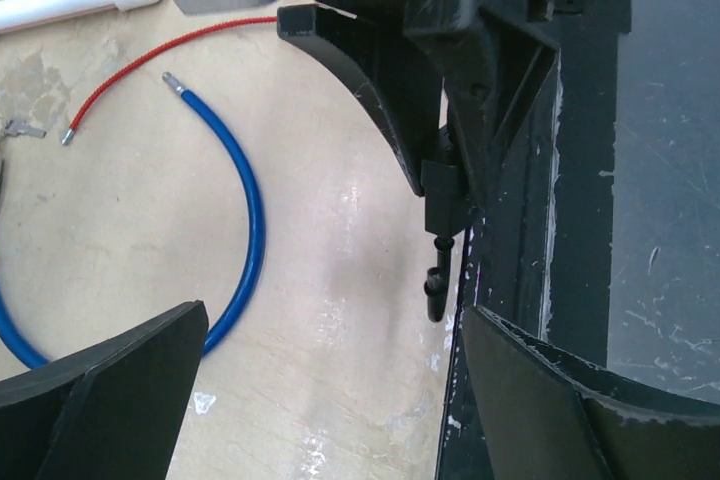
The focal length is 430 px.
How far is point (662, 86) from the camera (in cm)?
37.4
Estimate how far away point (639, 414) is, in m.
0.060
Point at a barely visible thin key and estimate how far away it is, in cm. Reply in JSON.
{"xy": [17, 129], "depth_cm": 39.7}
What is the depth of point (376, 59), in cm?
17.8
